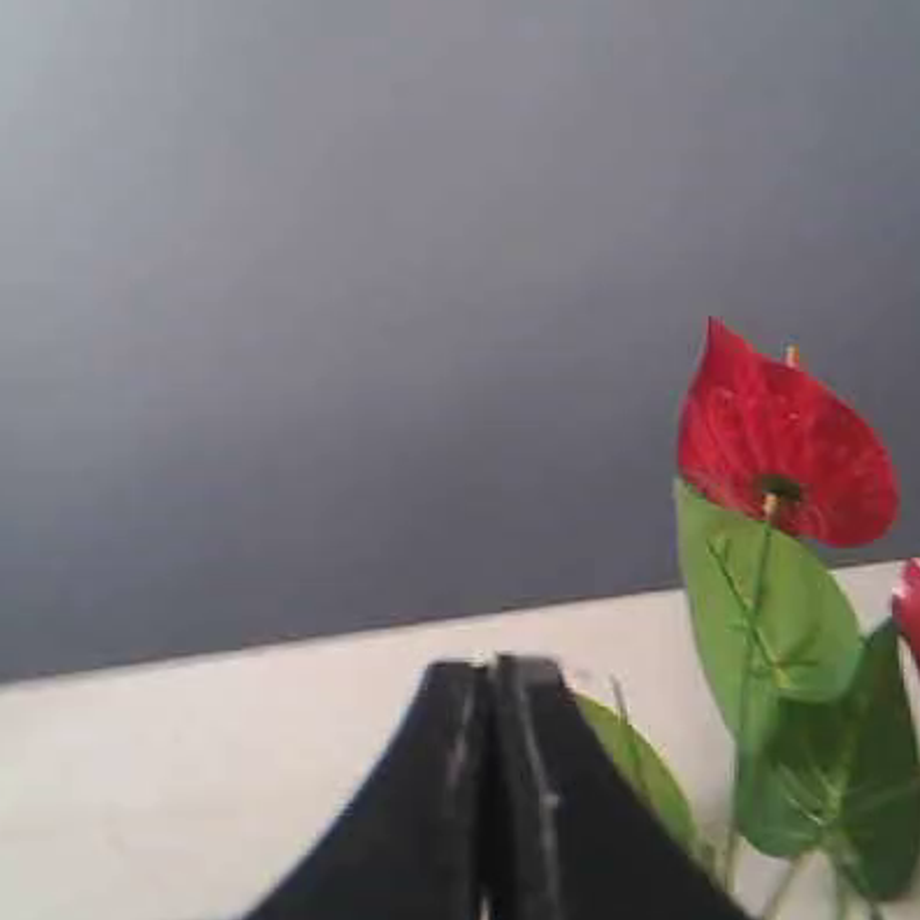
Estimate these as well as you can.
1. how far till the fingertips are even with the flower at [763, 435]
About 35.0 cm along the axis.
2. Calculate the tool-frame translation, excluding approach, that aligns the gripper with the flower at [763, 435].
It's 11.6 cm right and 9.6 cm down in the gripper's frame.
